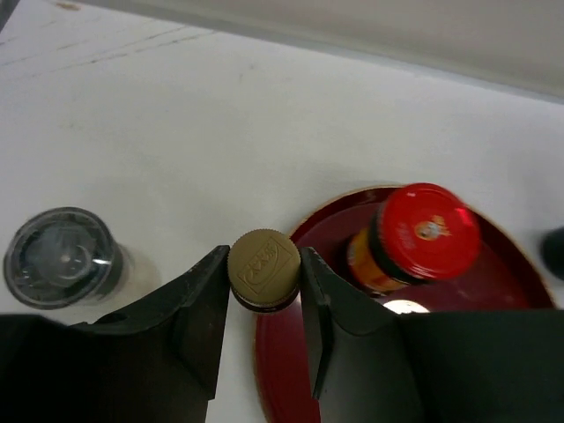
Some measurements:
Depth to the point near (262, 270), please. [cm] Answer in JSON. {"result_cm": 12.4}
Find the depth of point (466, 22). [cm] Answer in JSON. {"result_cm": 41.1}
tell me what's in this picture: two dark gripper fingers hold a round tan object above a white surface, with a clear glass-like container on the left and a dark red round plate or tray on the right with a few things on it.
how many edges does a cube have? a cube has 12 edges.
what depth is point (216, 366) at
[cm] Answer in JSON. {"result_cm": 11.7}
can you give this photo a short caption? a gripper pinching a round tan piece over a white surface.
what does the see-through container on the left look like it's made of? it looks like clear glass or maybe clear plastic.
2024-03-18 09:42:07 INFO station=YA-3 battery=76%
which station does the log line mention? the station is YA-3.
